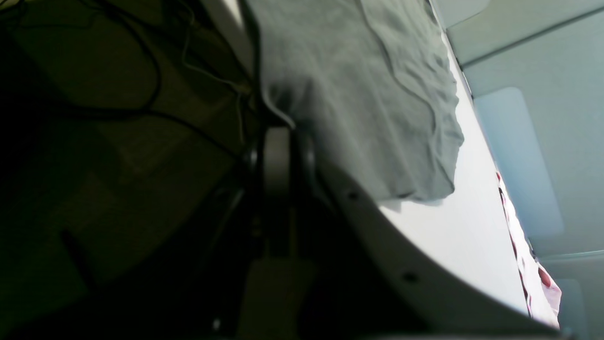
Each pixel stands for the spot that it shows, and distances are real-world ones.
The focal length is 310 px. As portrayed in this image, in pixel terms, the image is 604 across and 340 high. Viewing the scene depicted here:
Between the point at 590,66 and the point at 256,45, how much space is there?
3.019 ft

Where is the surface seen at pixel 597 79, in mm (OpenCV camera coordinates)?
(672, -207, 732)

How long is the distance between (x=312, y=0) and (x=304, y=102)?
2.79 inches

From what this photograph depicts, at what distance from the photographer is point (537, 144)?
2.823 ft

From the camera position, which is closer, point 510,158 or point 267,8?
point 267,8

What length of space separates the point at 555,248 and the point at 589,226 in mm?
122

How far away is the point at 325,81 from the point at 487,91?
860 millimetres

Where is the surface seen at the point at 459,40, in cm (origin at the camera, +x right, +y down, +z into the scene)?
(39.1, -32.4, 79.1)

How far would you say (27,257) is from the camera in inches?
21.89

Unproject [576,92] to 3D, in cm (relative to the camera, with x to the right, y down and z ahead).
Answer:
(65.0, -18.4, 76.2)

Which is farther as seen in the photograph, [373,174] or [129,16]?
[129,16]

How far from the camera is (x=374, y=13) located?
227mm

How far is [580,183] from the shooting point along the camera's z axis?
2.887 ft

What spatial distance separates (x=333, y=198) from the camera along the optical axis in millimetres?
85

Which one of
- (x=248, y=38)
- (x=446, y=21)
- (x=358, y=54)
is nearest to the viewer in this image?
(x=248, y=38)

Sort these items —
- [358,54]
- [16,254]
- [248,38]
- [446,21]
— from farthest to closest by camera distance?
[446,21] → [16,254] → [358,54] → [248,38]

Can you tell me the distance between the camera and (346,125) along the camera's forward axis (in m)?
0.141

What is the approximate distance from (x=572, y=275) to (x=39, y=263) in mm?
1503

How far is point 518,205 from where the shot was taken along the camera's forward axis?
3.204 ft

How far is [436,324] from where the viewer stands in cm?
4.6

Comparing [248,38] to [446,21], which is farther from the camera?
[446,21]

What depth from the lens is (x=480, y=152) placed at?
61.6 centimetres

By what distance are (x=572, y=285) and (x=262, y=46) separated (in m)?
1.408
